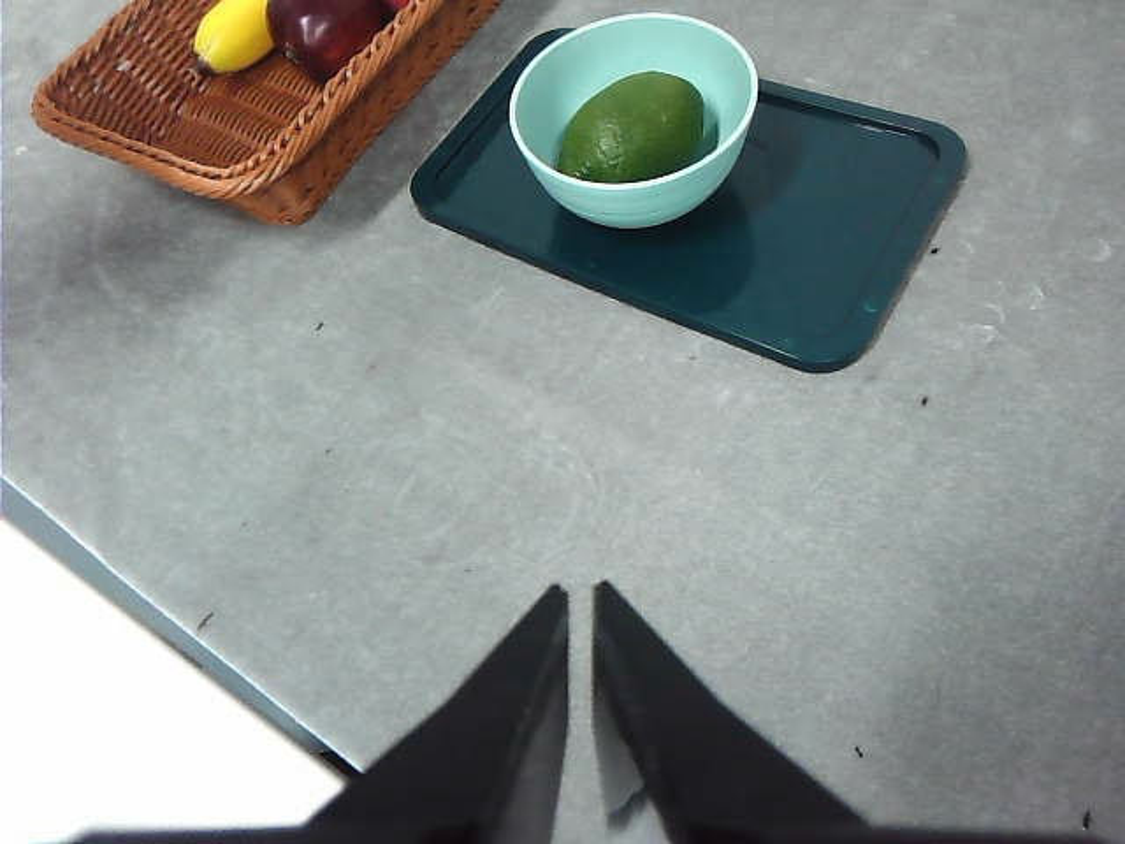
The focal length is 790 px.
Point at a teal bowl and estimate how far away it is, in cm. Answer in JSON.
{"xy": [591, 57], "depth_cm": 42.3}
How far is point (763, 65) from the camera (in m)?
0.47
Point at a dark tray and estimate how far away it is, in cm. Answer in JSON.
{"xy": [786, 268], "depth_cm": 39.2}
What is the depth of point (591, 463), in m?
0.36
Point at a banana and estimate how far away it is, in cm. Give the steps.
Pixel: (232, 36)
Opposite edges: (194, 41), (267, 29)
Size in the image = √((267 − 194)² + (41 − 29)²) = 74 px
Physical size ≈ 4.4 cm
Distance = focal length × physical size ÷ size in the image = 790 × 4.4 ÷ 74 = 47.0 cm
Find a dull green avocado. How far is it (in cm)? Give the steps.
Pixel: (638, 130)
Opposite edges: (566, 126), (702, 126)
Size in the image = 702 − 566 = 136 px
Physical size ≈ 6.7 cm
Distance = focal length × physical size ÷ size in the image = 790 × 6.7 ÷ 136 = 38.9 cm
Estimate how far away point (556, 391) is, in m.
0.38
